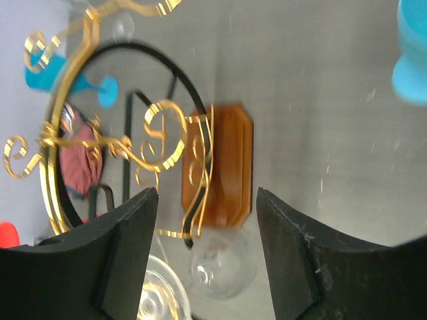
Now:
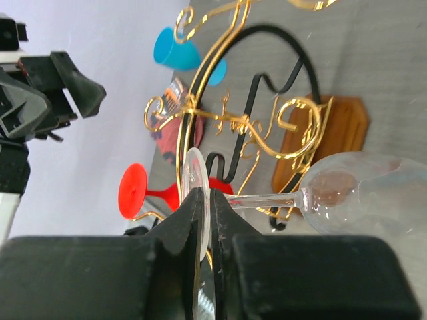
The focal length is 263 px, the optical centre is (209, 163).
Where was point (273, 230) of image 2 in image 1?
[191, 250]
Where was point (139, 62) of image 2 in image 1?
[14, 87]
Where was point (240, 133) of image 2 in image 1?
[125, 161]
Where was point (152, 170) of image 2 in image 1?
hidden
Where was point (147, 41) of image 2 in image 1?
[21, 63]
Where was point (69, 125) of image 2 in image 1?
out of view
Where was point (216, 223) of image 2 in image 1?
on the gripper
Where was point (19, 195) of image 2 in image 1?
out of view
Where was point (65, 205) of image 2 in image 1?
out of view
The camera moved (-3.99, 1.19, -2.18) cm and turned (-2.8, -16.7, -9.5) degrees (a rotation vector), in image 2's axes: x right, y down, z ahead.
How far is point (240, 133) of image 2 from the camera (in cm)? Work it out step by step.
Match in image 1: (125, 161)
Lens distortion: small
Without the rotation = (125, 161) rotated by (2.8, 16.7, 9.5) degrees = (206, 141)
Disparity in x = 206 - 240 = -34 px
Pixels from centre = 206 - 209 = -3 px
Depth = (focal length · move right - pixels from centre · move ahead) / disparity = (263 · (-3.99) - (-3) · (-2.18)) / (-34) = (-1049.37 - 6.54) / (-34) = -1055.91 / (-34) = 31.1 cm
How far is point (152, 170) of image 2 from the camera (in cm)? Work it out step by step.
Match in image 1: hidden, so can't triangulate
Depth by eye ≈ 87.5 cm
